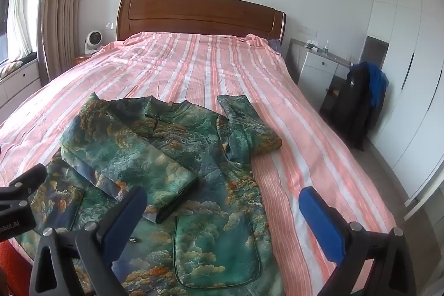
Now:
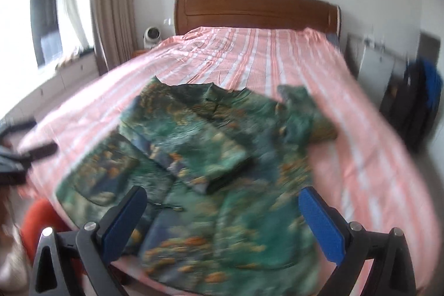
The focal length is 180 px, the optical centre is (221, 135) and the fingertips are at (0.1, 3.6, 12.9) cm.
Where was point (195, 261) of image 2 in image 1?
[163, 290]
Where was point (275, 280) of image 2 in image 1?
[242, 295]
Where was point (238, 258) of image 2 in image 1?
[203, 280]
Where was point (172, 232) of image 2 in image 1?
[134, 264]
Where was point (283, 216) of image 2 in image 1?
[237, 234]
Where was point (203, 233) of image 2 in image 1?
[163, 262]
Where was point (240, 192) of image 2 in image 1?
[191, 217]
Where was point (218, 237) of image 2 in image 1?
[179, 264]
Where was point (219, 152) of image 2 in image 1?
[164, 176]
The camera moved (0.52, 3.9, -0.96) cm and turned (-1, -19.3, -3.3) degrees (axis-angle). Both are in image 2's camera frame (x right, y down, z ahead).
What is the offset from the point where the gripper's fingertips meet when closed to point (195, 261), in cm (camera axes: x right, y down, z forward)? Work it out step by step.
Same point in image 1: (163, 290)
Lens distortion: too large to triangulate
Depth ≈ 22.3 cm
Right of the camera ≈ -3.9 cm
Down from the camera ≈ 19.1 cm
From the fingertips = (right, down, depth) - fingertips = (-3.9, 19.1, 22.3) - (0.1, 3.6, 12.9) = (-4.0, 15.5, 9.4) cm
If I closed now, would that point be between the fingertips? no
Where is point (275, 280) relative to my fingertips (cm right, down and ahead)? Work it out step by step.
Same point in image 1: (242, 295)
Lens distortion: too large to triangulate
Depth ≈ 19.2 cm
Right of the camera ≈ 8.0 cm
Down from the camera ≈ 21.4 cm
From the fingertips = (right, down, depth) - fingertips = (8.0, 21.4, 19.2) - (0.1, 3.6, 12.9) = (7.9, 17.8, 6.3) cm
If I closed now, would that point be between the fingertips? no
